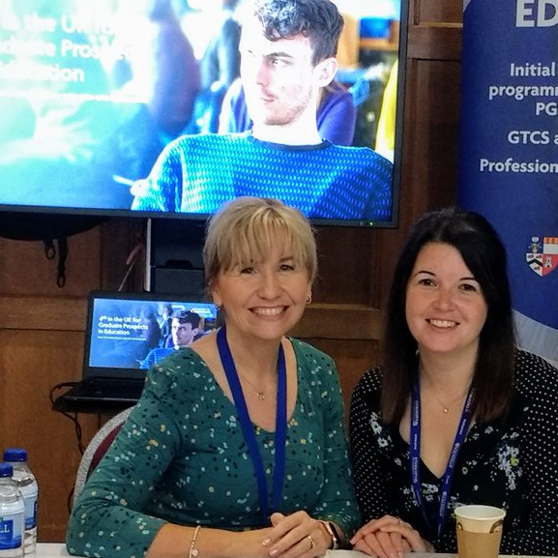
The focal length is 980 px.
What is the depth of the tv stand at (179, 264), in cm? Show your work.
Edges: (175, 218), (175, 298)
Physical size ≈ 24.4 cm
Apparent size = 298 - 218 = 80 px
Depth = focal length · physical size / apparent size = 980 · 24.4 / 80 = 298.9 cm
